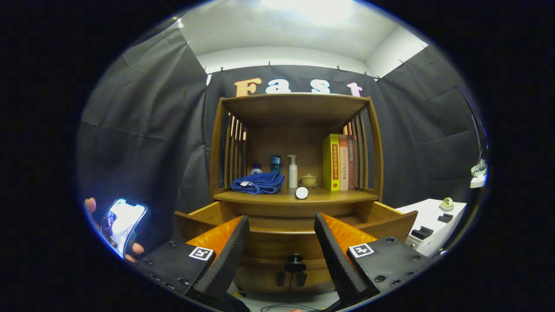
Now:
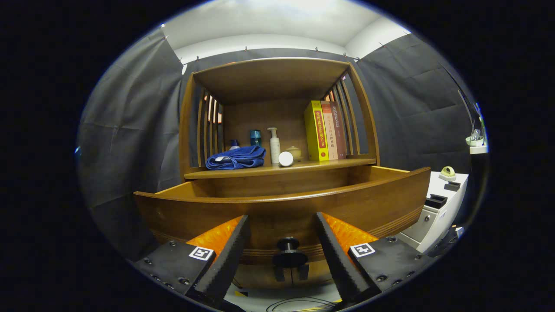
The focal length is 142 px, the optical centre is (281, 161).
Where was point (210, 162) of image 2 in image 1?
[235, 185]
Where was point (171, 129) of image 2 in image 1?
[195, 140]
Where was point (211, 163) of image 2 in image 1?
[236, 186]
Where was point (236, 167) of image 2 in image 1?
[258, 192]
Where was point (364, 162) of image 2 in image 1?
[367, 199]
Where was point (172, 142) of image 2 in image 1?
[195, 153]
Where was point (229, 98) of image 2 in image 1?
[253, 122]
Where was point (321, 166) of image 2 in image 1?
[330, 201]
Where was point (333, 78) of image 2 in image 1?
[352, 112]
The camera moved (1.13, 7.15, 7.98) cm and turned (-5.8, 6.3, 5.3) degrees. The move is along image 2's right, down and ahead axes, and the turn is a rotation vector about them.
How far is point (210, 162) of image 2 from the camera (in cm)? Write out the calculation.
In image 1: (235, 185)
Lens distortion: too large to triangulate
Depth: about 45.7 cm
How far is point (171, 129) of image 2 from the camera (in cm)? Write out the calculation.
In image 1: (195, 140)
Lens distortion: too large to triangulate
Depth: about 88.3 cm
